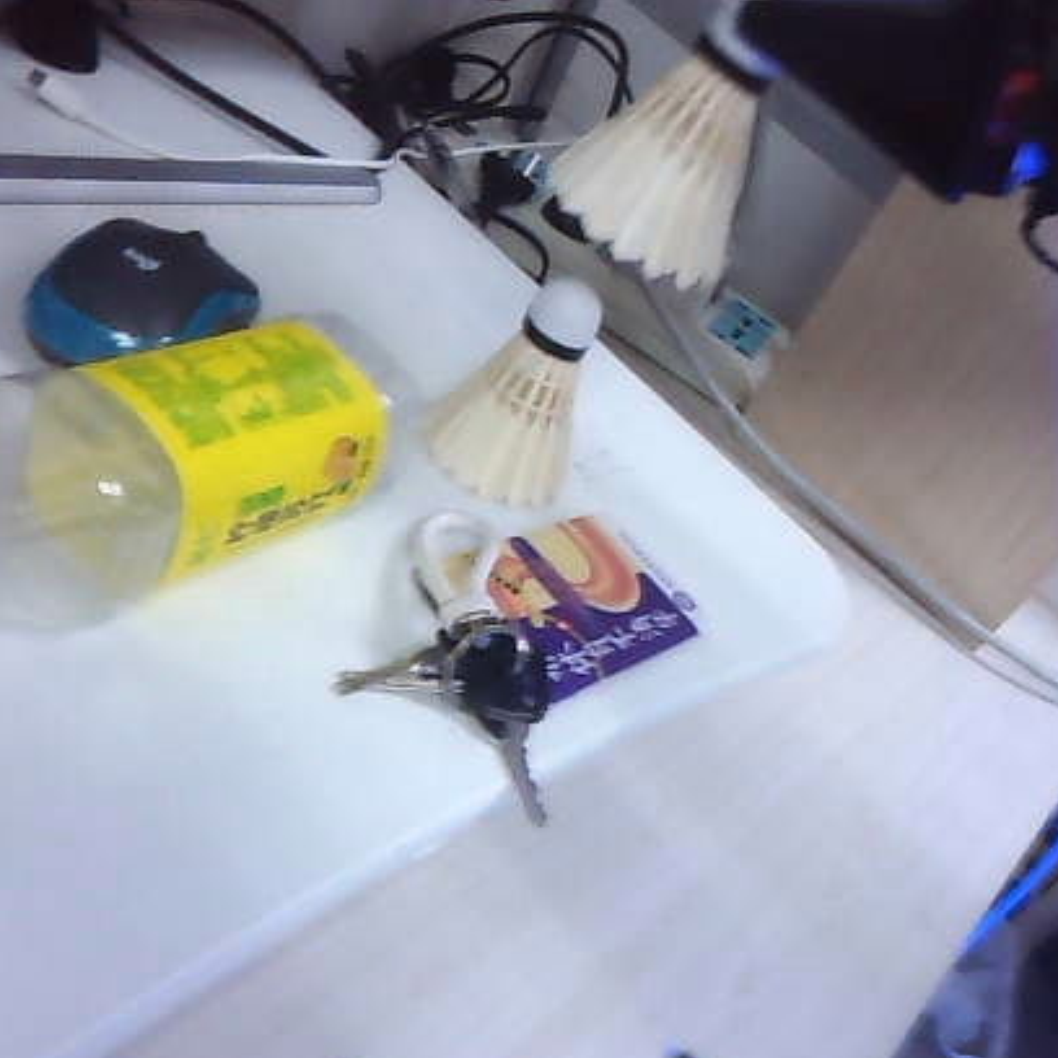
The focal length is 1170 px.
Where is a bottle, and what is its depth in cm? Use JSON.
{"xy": [86, 483], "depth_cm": 29.8}
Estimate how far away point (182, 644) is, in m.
0.341
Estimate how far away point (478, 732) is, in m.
0.372
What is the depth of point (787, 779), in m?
0.525
